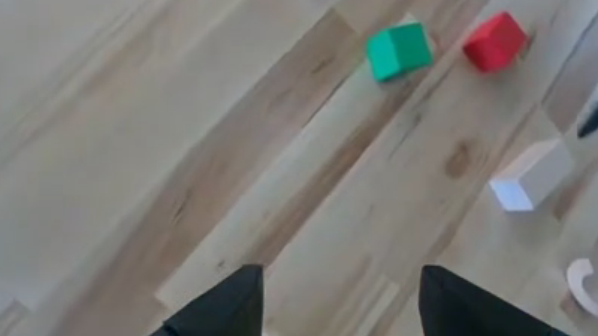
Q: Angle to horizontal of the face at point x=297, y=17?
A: Approximately 0°
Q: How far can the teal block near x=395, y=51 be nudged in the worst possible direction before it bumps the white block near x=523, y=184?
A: Approximately 10.7 cm
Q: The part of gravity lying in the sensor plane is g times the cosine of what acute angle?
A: Approximately 68°
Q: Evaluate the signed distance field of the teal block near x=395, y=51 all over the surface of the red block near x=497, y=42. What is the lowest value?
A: Approximately 5.5 cm
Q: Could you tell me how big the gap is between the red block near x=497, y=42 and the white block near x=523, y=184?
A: Approximately 6.8 cm
